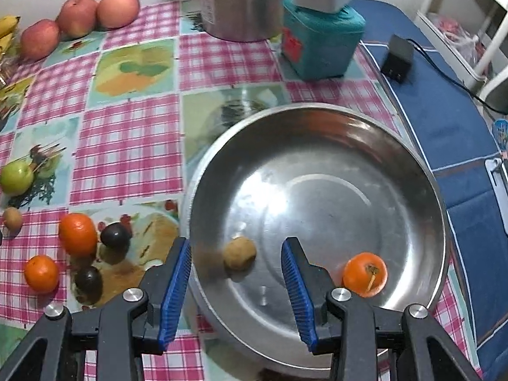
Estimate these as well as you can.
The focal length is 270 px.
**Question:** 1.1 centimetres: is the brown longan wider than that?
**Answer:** Yes.

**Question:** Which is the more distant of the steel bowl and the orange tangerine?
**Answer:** The steel bowl.

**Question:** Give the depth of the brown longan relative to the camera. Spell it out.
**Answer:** Nineteen centimetres.

